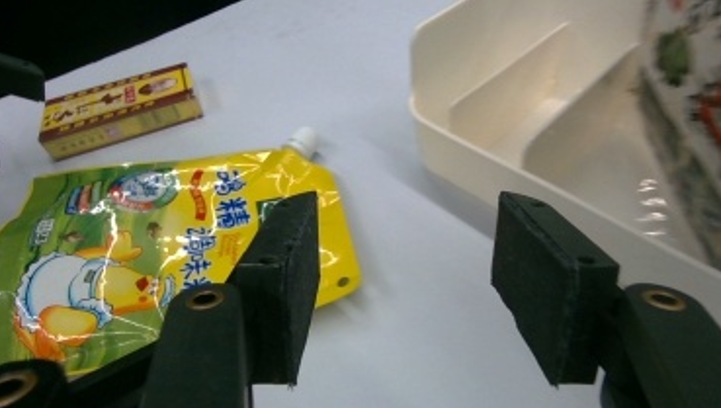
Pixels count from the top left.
Is it the case that the pouch @ (x=143, y=237) is closer to the camera than point (x=514, y=43)?
Yes
How much further away from here is point (x=169, y=196) than point (x=610, y=289) in cm?
20.7 cm, approximately.
Could you figure out which of point (x=507, y=157) and point (x=393, y=385) is farther away?
It would be point (x=507, y=157).
Where along the depth axis is point (x=485, y=133), counting from the camera in cm?
Point (x=485, y=133) sits about 27.7 cm away.
what is distance of point (x=225, y=81) to the camera
I need it in cm.
About 40.0 cm.
Please estimate how far point (x=507, y=157) lies from the pouch @ (x=143, y=237). I need it in cm.
That's roughly 23.6 cm.
